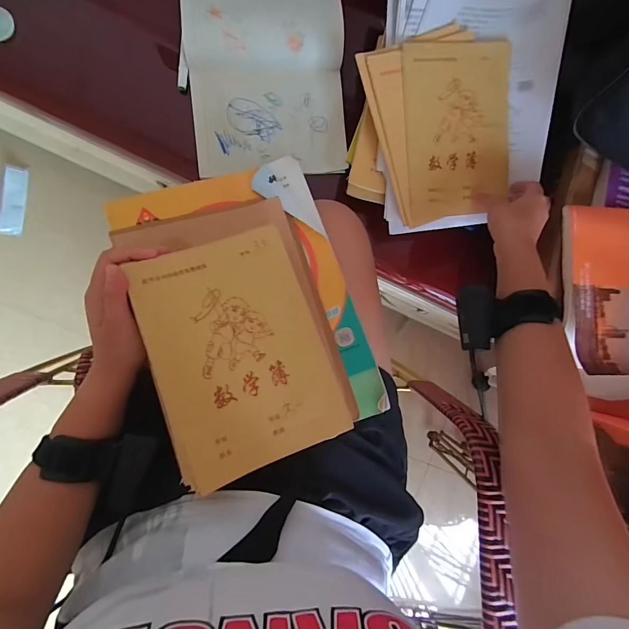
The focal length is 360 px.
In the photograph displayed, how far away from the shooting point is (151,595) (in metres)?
0.229

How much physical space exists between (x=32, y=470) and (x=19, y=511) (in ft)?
0.101

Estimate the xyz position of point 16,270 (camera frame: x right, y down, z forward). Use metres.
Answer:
(-0.732, -0.107, 0.880)

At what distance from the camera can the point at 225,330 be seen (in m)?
0.335

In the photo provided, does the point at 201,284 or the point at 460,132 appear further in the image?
the point at 460,132

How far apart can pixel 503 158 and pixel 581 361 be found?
0.279m

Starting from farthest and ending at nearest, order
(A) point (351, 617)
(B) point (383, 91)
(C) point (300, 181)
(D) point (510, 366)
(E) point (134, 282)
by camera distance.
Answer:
(B) point (383, 91)
(C) point (300, 181)
(D) point (510, 366)
(E) point (134, 282)
(A) point (351, 617)

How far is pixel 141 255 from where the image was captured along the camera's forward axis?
325mm

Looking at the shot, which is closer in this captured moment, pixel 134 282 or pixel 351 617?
pixel 351 617

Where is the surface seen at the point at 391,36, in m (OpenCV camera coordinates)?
(0.098, -0.352, 0.453)

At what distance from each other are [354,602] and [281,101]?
0.570 metres

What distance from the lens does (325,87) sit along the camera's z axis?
513 millimetres

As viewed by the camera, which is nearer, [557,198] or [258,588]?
[258,588]

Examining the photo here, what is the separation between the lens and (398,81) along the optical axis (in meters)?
0.445

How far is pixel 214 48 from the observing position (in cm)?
47.7

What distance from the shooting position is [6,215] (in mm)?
874

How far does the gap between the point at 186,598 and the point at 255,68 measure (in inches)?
22.95

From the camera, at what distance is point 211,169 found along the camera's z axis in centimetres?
50.0

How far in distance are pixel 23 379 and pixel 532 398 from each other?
0.559 m

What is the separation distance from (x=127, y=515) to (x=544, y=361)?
416 millimetres

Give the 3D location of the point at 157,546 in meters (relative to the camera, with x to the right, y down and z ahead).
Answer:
(-0.137, 0.203, 0.313)

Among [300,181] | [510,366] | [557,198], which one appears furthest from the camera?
[557,198]

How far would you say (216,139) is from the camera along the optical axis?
50.3 cm
